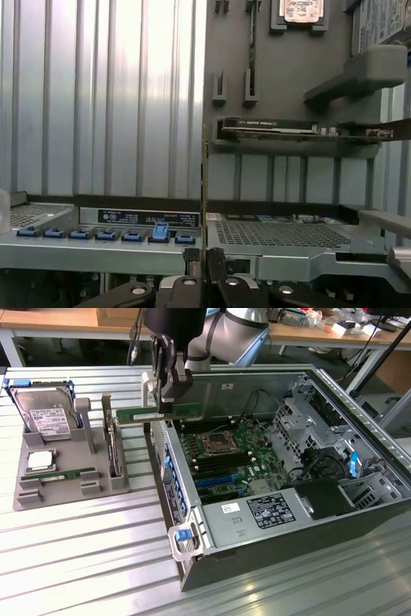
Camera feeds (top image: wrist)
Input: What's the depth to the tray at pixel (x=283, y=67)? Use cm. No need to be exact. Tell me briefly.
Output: 37 centimetres.
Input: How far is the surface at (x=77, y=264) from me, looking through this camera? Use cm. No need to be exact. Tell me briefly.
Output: Somewhere near 21 centimetres.
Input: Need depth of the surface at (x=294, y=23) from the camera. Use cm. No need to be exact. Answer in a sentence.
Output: The surface at (x=294, y=23) sits about 36 centimetres away.
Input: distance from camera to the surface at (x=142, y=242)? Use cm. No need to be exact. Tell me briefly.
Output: Approximately 23 centimetres.
